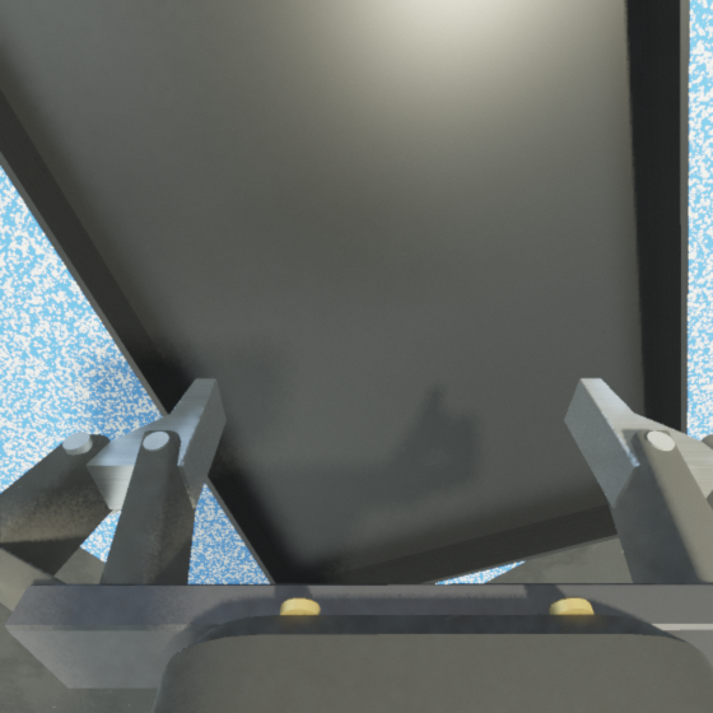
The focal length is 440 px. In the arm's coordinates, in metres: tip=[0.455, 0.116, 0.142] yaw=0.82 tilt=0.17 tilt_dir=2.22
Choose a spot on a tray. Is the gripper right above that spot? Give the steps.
Tray: at (373, 250)
Where the gripper would land: (374, 298)
Gap right in the image ≈ -0.001 m
Gap up in the image ≈ 0.020 m
Image right, in the arm's axes = (cos(yaw), sin(yaw)) = (cos(0.82), sin(0.82)) = (0.682, 0.731)
Image up, in the arm's axes = (-sin(yaw), cos(yaw)) = (-0.731, 0.682)
Move = gap right · image right + gap up · image up = -0.001 · (0.682, 0.731) + 0.020 · (-0.731, 0.682) = (-0.015, 0.013) m
Target = tip + move = (0.455, 0.116) + (-0.015, 0.013) = (0.440, 0.129) m
Distance to move = √((-0.015)² + 0.013²) = 0.01985 m
Lined up (within 0.02 m)? 0.01985 < 0.02, so yes
